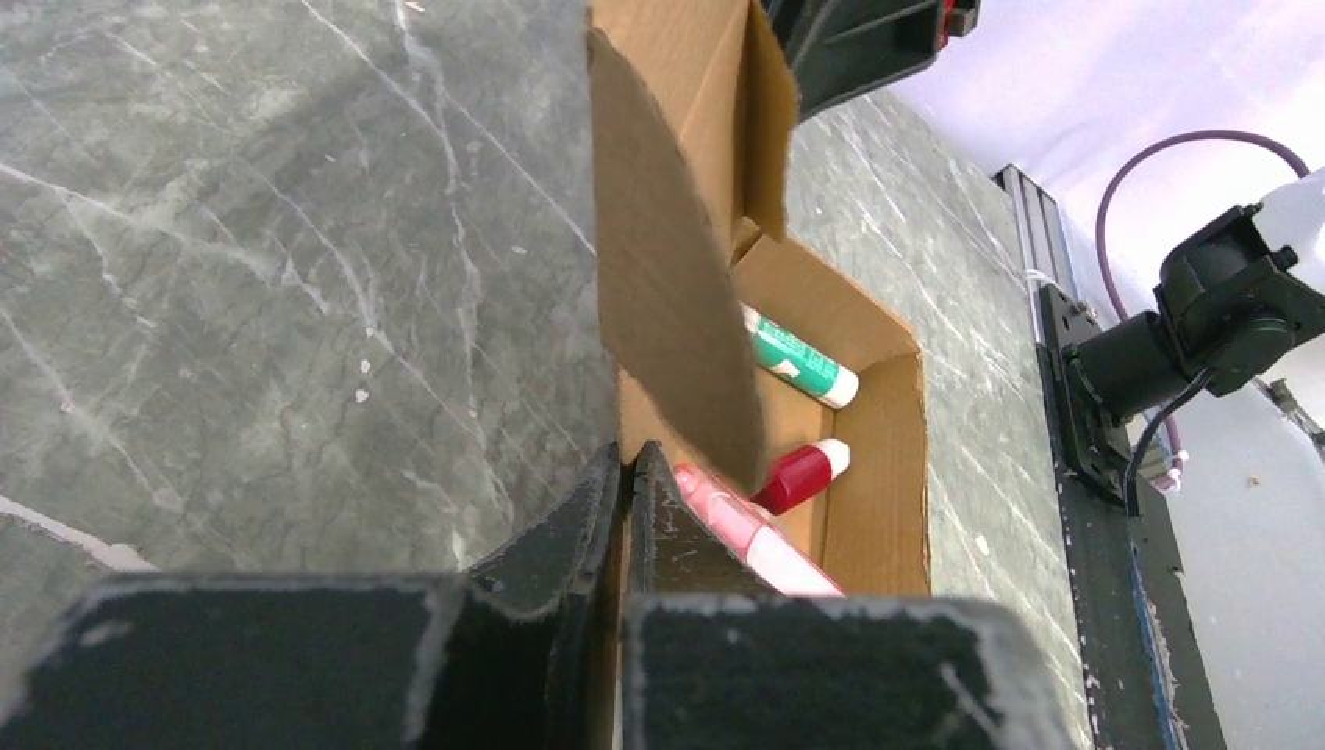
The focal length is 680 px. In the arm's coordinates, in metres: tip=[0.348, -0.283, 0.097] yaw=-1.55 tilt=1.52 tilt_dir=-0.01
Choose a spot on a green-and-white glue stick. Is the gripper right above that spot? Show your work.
Green-and-white glue stick: at (788, 358)
Spot straight below the gripper: (507, 572)
Offset right in the picture ≈ 0.111 m
Offset up in the picture ≈ 0.116 m
Picture right, in the arm's axes = (cos(yaw), sin(yaw)) = (cos(-1.55), sin(-1.55)) = (0.021, -1.000)
Picture up, in the arm's axes = (-sin(yaw), cos(yaw)) = (1.000, 0.021)
Move = offset right * picture right + offset up * picture up = 0.111 * (0.021, -1.000) + 0.116 * (1.000, 0.021) = (0.118, -0.109) m
New position = tip + move = (0.348, -0.283) + (0.118, -0.109) = (0.466, -0.392) m
Length of the move = sqrt(0.118^2 + (-0.109)^2) = 0.161 m
Lined up (within 0.02 m)? 0.161 >= 0.02, so no
